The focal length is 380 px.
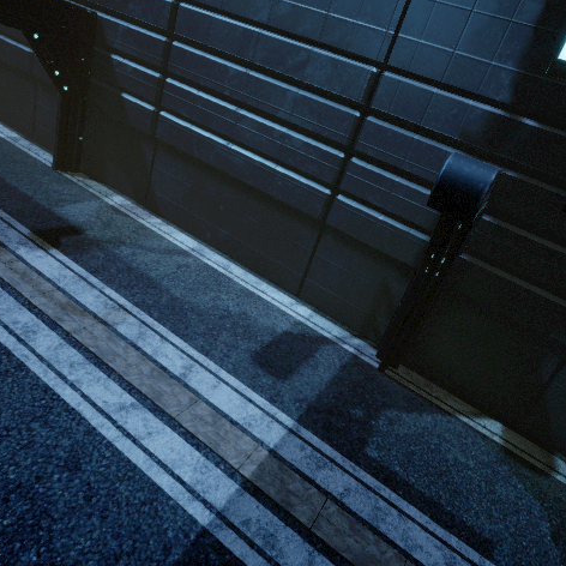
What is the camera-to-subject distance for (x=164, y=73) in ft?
35.8

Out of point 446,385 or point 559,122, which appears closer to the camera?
point 559,122

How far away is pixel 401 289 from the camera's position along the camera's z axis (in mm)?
8926

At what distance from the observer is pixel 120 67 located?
451 inches

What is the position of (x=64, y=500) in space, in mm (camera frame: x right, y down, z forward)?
(-2467, 2465, 4814)

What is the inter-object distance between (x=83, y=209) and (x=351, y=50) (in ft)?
27.5

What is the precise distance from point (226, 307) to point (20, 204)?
616cm

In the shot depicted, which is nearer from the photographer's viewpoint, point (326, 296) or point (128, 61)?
point (326, 296)

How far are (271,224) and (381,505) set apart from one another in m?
6.90

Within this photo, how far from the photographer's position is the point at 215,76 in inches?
387

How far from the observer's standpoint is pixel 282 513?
5.37 metres

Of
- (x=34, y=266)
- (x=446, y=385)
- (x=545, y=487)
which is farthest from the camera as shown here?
(x=446, y=385)

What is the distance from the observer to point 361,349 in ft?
30.5

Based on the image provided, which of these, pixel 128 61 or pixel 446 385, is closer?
pixel 446 385

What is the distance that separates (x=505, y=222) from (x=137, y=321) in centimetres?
756

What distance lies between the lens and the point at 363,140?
826cm

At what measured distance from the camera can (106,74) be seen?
1182 centimetres

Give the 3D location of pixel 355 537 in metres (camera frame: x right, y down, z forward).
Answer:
(1.00, 3.39, 5.30)

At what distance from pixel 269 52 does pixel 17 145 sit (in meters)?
10.3

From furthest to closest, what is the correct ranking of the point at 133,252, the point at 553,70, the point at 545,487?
the point at 133,252 → the point at 545,487 → the point at 553,70

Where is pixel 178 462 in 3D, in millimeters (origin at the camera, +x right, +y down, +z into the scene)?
(-1400, 2429, 5576)

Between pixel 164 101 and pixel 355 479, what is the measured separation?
10.5 m

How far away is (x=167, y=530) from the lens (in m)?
4.82
